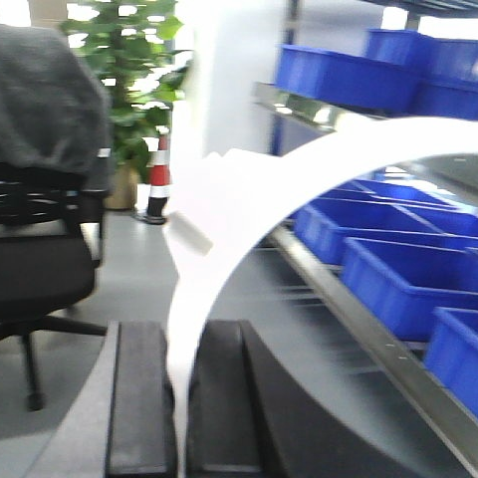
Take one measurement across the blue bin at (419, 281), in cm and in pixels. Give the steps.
Actual size ≈ 29.9 cm
Endpoints: (413, 339), (423, 246)
Apparent size = √((423 - 413)² + (339 - 246)²) = 94 px
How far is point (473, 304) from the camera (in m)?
1.367
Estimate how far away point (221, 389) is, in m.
0.085
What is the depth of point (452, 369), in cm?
124.2
